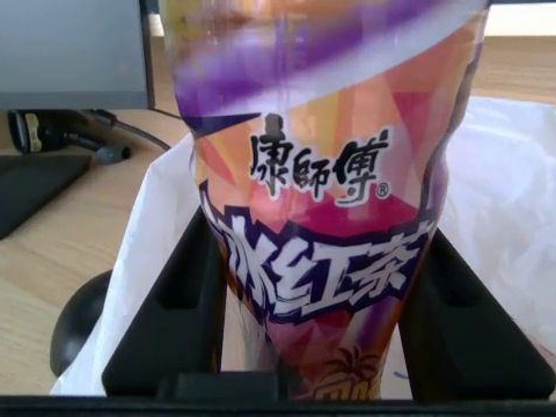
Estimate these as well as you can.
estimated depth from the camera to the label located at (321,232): 2.7 in.
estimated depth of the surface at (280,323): 3.2 in.
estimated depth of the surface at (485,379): 2.5 in.
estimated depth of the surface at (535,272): 7.2 in.
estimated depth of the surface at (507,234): 7.3 in.
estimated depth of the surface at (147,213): 6.0 in.
